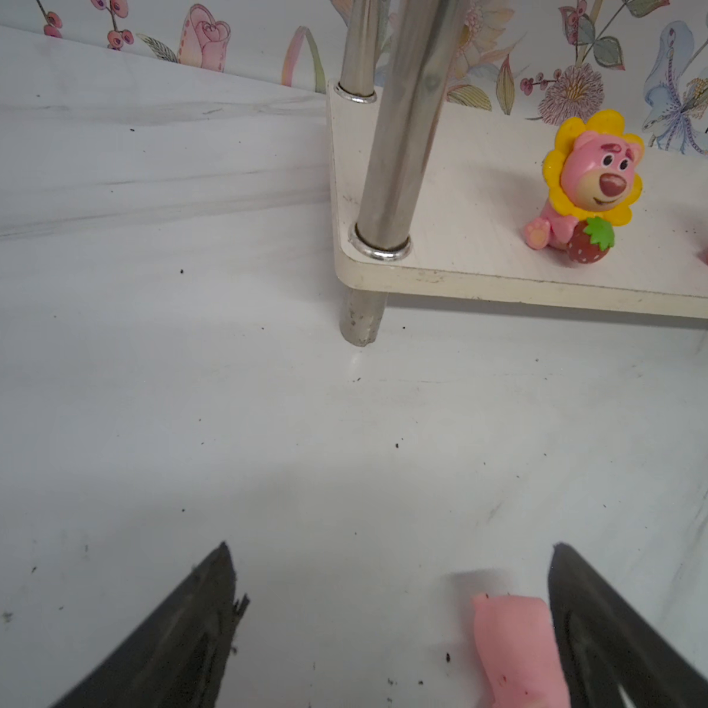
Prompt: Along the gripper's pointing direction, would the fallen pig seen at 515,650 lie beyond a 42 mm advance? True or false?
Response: false

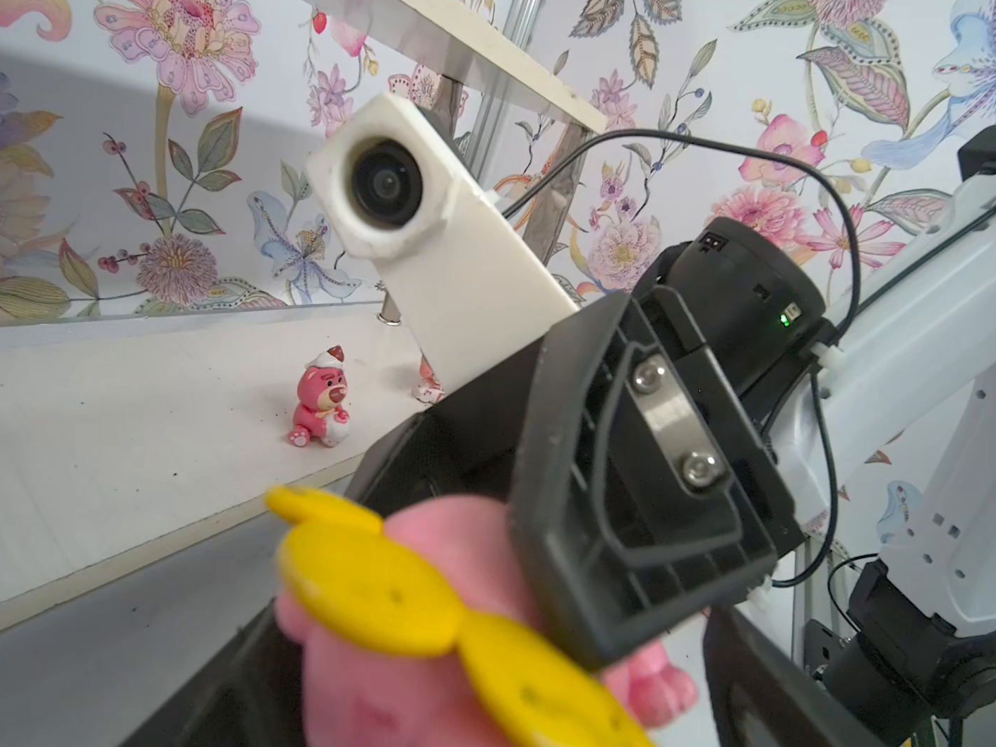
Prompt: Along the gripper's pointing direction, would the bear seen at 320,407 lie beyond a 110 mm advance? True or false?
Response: true

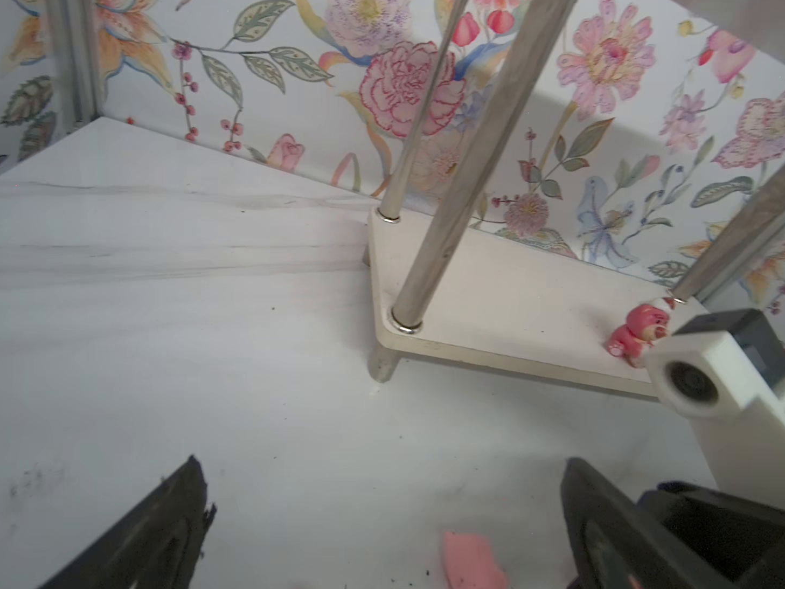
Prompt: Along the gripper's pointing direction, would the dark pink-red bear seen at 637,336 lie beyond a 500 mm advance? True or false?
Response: false

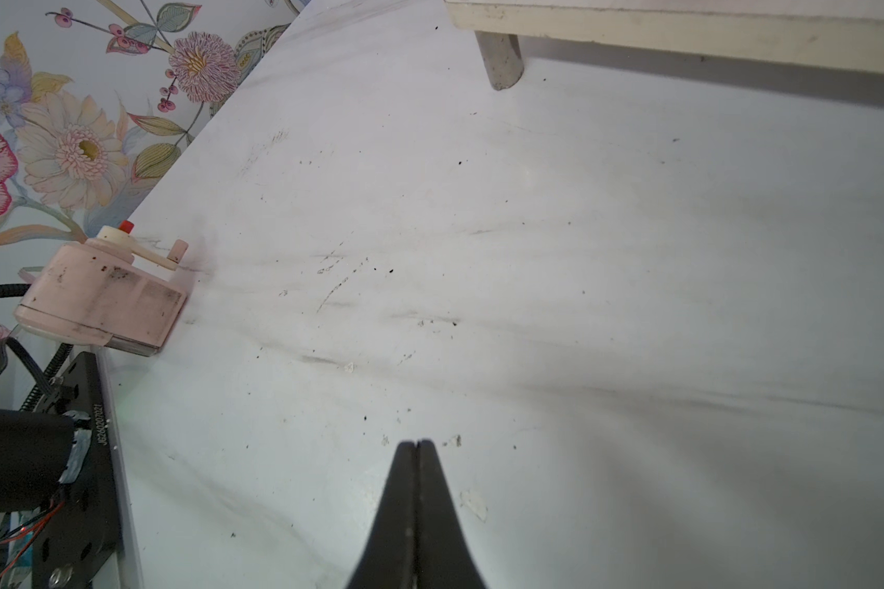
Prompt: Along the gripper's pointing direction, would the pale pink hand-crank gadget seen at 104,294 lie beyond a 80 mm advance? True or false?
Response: true

